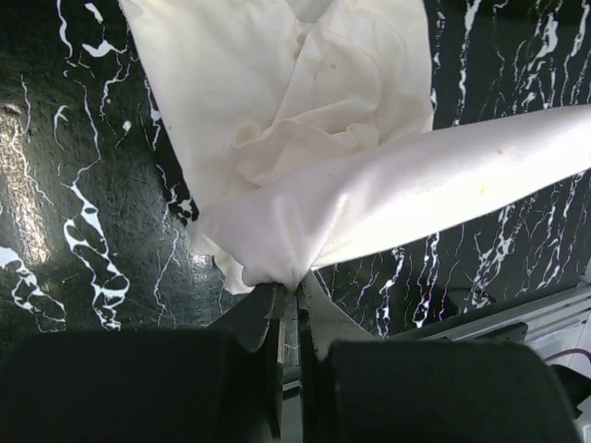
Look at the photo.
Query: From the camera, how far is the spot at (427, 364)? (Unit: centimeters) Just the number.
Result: 3
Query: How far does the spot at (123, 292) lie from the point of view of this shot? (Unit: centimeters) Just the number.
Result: 28
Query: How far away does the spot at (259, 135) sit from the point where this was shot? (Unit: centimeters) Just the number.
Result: 28
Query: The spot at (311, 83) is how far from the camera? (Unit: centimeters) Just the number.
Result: 28
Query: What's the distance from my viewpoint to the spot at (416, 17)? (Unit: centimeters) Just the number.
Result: 30
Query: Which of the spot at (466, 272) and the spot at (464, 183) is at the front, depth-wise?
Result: spot at (464, 183)
